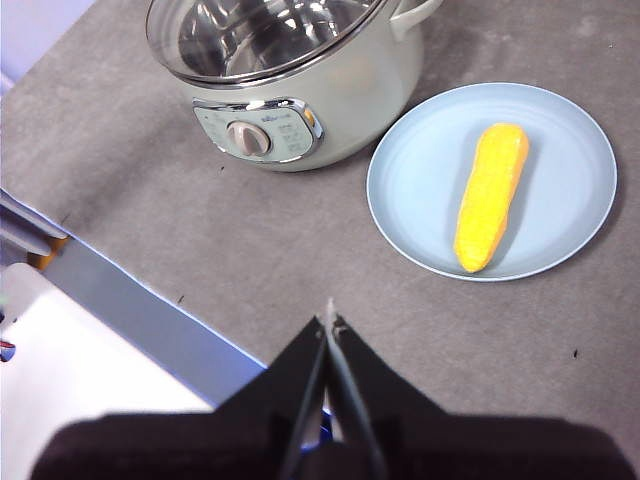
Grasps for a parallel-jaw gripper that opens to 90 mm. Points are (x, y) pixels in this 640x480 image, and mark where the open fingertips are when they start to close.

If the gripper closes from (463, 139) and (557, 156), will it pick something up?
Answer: No

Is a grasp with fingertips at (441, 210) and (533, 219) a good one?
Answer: Yes

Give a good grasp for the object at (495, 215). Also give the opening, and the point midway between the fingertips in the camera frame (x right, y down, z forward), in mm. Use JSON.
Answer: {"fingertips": [[453, 201], [525, 212]], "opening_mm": 58, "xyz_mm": [136, -27, 384]}

